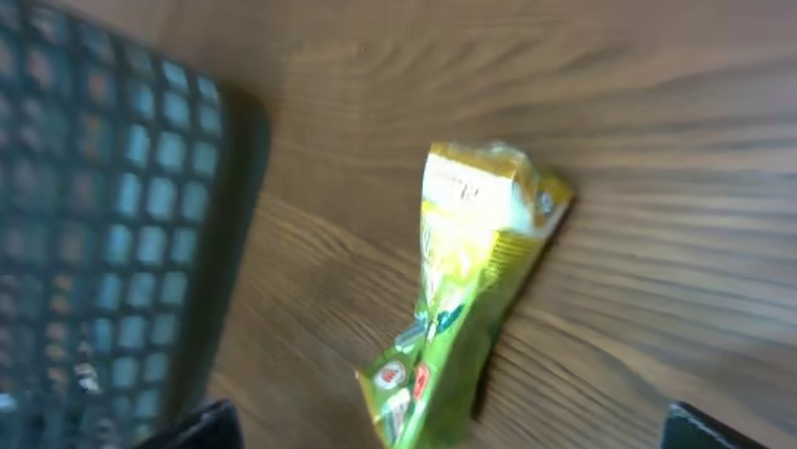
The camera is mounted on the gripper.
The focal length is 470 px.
(1) What's the approach-axis offset to the packet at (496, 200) from the fingertips, in cm? Roughly is fine.
Solution: 10
(2) How far do the fingertips need to slide left or right to match up with the packet, in cm? Roughly is fine. Use signs: + is right.
Solution: 2
(3) Teleop question: on the wrist feed, do I drive up or down to aim at the packet?
Solution: up
